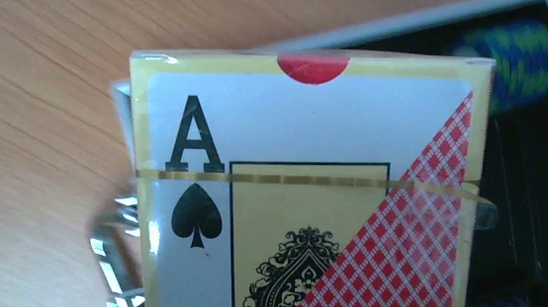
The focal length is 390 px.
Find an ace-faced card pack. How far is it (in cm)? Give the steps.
Position in the image: (309, 181)
Edges: (141, 234), (471, 234)
Size in the image = 471 - 141 = 330 px
True size ≈ 6.2 cm
Depth = focal length * true size / size in the image = 390 * 6.2 / 330 = 7.3 cm
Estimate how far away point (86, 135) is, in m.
0.191
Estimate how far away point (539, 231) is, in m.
0.207
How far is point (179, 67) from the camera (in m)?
0.067
